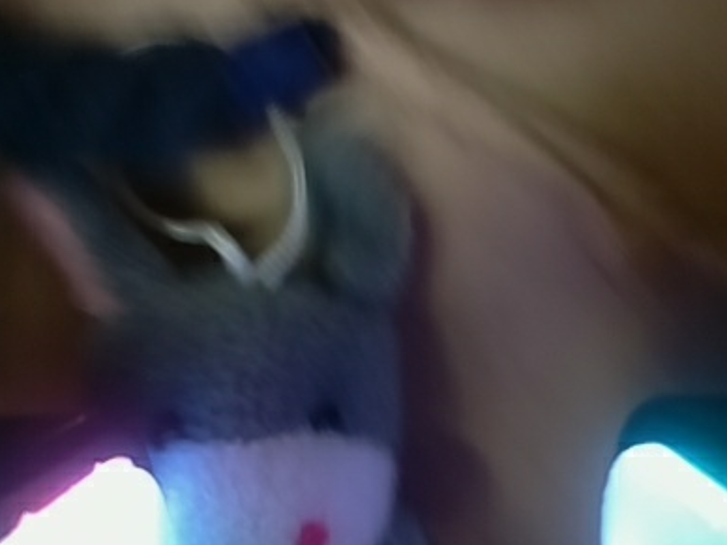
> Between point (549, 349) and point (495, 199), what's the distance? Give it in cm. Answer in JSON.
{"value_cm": 2.3}
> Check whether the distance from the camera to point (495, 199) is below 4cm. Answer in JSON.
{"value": false}
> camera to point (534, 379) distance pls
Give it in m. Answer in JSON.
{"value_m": 0.089}
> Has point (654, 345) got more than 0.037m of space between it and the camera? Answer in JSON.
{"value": true}
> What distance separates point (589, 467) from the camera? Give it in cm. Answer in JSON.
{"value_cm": 9.0}
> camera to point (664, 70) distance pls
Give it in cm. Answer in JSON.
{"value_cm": 7.8}
